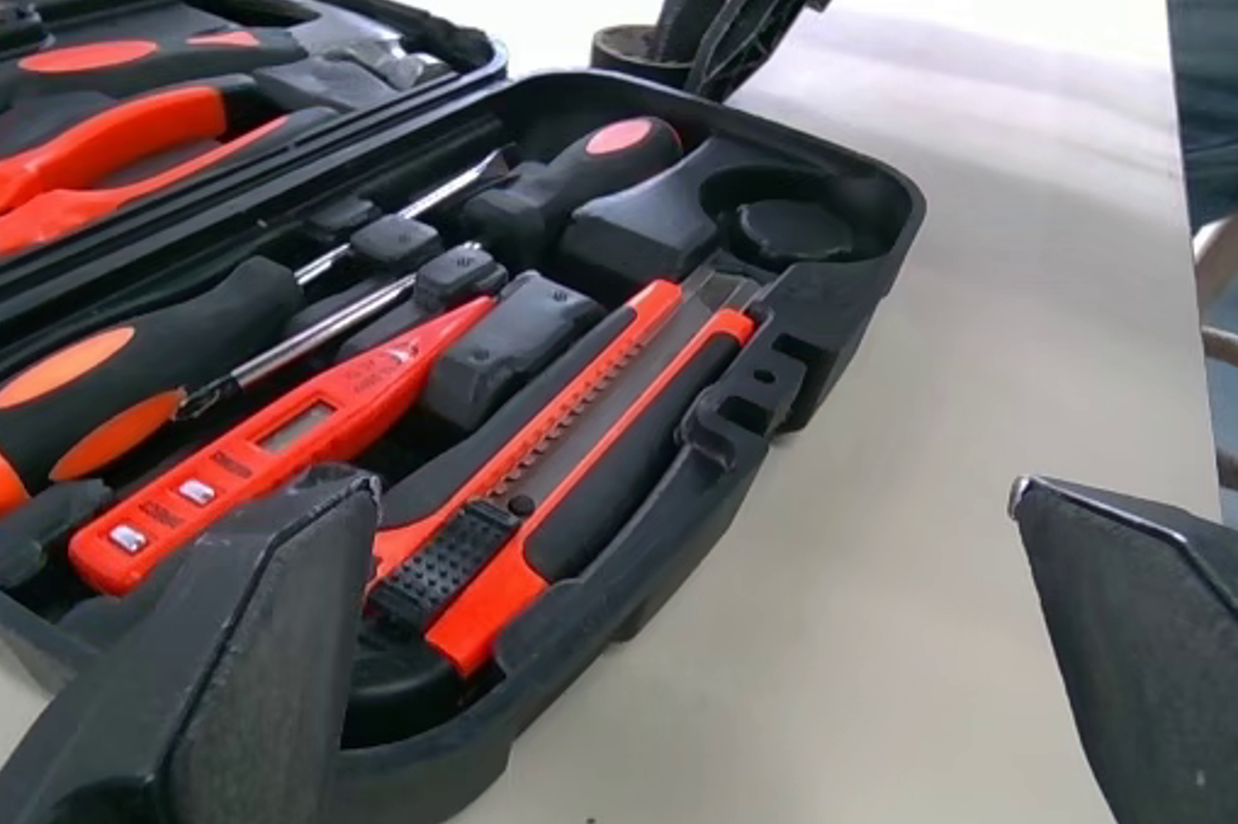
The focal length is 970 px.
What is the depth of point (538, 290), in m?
0.232
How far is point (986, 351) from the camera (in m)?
0.276
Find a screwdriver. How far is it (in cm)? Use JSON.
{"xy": [91, 399], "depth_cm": 18.4}
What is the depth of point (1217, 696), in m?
0.069
